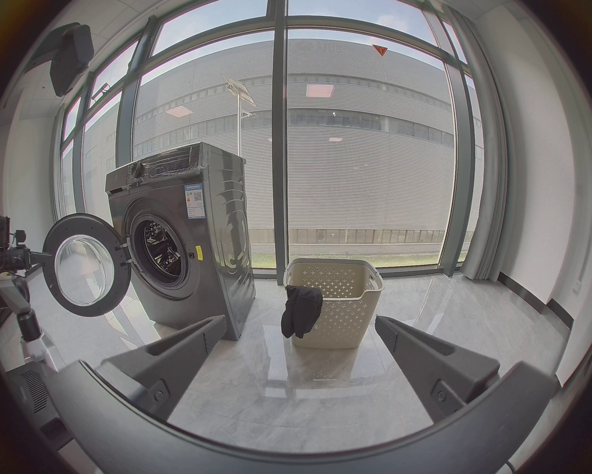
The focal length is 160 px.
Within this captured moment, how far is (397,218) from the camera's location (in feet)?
3.593

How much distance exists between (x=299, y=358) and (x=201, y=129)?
1.540m

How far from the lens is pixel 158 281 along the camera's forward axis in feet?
1.895

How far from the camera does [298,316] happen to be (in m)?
0.496

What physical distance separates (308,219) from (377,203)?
516 millimetres

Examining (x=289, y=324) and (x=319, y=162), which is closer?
(x=289, y=324)

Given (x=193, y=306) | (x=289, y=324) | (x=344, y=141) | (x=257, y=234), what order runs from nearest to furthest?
1. (x=289, y=324)
2. (x=193, y=306)
3. (x=344, y=141)
4. (x=257, y=234)

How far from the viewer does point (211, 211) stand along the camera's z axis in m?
0.486

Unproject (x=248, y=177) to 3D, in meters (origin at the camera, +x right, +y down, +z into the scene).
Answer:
(-0.326, -0.406, 1.039)

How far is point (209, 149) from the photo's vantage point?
1.457 feet

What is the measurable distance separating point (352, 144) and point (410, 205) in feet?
2.122

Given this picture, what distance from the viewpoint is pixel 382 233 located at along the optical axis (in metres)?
1.138

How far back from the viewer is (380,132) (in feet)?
2.940

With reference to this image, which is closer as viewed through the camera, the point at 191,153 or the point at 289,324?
the point at 191,153

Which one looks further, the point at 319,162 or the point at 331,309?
the point at 319,162

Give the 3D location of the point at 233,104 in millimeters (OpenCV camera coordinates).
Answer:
(-437, -927, 881)

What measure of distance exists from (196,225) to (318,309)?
49.2 centimetres

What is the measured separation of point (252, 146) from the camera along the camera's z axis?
3.187 ft

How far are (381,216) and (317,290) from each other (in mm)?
860

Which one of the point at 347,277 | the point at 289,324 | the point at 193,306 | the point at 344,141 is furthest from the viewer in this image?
the point at 344,141

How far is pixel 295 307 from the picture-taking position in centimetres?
50.3

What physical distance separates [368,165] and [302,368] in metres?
1.217

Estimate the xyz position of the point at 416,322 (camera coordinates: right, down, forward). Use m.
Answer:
(0.695, 0.493, 0.719)
